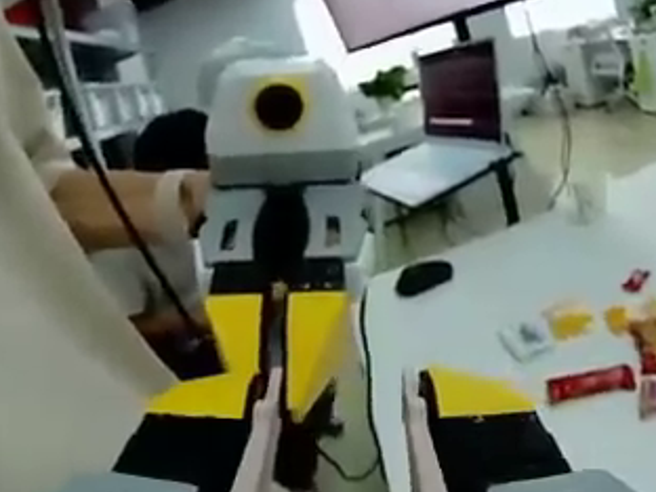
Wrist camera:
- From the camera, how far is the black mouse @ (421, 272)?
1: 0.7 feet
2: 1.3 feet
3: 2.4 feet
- 3
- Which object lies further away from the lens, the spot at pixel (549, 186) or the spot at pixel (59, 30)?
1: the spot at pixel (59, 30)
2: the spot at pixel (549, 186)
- 2
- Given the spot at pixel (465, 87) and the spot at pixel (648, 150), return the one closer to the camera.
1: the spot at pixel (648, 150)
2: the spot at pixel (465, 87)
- 2
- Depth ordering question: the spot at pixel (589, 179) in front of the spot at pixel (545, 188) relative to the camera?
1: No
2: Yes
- 2
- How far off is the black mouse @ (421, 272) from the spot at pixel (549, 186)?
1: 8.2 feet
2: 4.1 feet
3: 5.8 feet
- 1
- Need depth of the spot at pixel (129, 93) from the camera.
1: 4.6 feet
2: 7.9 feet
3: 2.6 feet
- 2
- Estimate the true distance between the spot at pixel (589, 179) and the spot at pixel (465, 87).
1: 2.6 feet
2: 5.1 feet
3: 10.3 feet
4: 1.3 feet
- 4
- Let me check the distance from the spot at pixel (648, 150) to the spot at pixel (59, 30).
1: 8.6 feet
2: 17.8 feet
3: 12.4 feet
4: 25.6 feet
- 3
